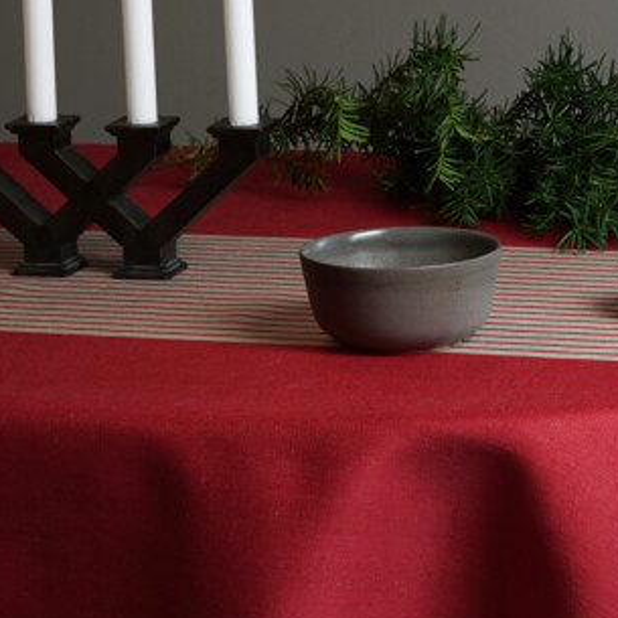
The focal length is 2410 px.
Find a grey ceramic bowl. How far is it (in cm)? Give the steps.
Position in the image: (402, 284)
Opposite edges: (309, 288), (493, 282)
Size in pixels = sqrt((493 - 309)**2 + (288 - 282)**2) = 184 px
Actual size ~ 11.3 cm
Depth = focal length * actual size / size in pixels = 2410 * 11.3 / 184 = 148.0 cm
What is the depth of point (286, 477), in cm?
135.5
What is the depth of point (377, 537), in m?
1.362
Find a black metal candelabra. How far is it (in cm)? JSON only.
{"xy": [90, 189], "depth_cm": 168.9}
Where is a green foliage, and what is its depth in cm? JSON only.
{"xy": [513, 146], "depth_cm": 188.3}
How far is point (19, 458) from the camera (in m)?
1.371
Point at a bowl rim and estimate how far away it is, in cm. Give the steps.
Position in the image: (424, 229)
Opposite edges: (298, 252), (499, 244)
Size in pixels = sqrt((499 - 298)**2 + (252 - 244)**2) = 201 px
Actual size ~ 12.8 cm
Depth = focal length * actual size / size in pixels = 2410 * 12.8 / 201 = 153.5 cm
